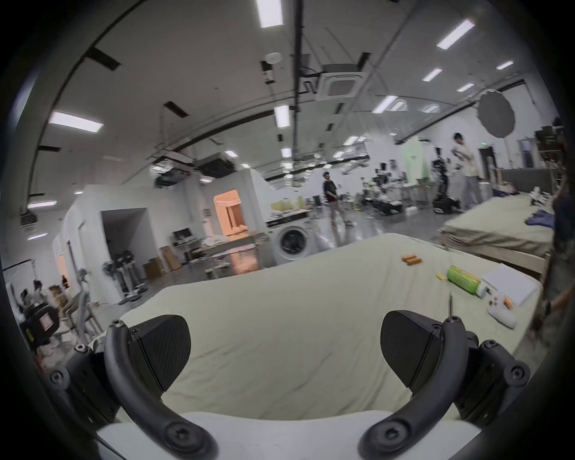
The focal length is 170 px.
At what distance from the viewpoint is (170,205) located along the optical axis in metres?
5.663

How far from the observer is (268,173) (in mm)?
9025

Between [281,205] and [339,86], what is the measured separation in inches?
238.94

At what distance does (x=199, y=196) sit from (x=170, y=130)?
317.2cm

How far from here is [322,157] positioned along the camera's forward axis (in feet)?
28.496

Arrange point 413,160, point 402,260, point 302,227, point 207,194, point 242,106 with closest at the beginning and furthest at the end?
point 402,260, point 302,227, point 413,160, point 242,106, point 207,194

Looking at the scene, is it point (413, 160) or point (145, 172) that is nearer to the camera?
point (413, 160)

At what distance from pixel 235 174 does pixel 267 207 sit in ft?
7.135

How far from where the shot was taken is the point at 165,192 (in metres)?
5.481

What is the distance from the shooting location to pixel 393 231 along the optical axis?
9.702 ft

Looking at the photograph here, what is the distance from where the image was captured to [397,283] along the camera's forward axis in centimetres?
54.6

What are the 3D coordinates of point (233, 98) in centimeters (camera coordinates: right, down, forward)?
(-191.9, -468.0, 464.5)

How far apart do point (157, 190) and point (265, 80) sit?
5484mm

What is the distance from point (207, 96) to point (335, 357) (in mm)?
6638

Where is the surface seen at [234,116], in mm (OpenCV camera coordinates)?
(-2123, -4590, 5660)

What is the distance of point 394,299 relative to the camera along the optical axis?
470 millimetres

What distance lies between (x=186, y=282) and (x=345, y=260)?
3.651 metres

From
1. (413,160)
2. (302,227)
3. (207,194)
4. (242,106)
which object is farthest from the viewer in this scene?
(207,194)

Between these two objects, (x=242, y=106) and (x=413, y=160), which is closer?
(x=413, y=160)

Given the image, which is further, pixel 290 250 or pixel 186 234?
pixel 186 234

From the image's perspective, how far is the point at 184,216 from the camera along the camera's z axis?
639.3 centimetres

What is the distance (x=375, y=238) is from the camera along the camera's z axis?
1.139 metres

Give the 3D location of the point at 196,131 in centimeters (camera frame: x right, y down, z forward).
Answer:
(-380.4, -412.8, 568.9)
